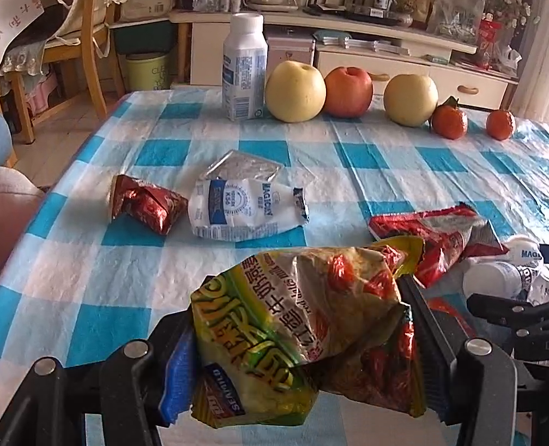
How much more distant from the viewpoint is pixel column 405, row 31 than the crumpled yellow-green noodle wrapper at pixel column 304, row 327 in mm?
1174
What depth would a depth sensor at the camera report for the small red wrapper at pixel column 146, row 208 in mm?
251
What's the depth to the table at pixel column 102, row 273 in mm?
225
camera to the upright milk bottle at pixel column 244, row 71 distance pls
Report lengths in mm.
371
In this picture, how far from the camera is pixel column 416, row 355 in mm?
82
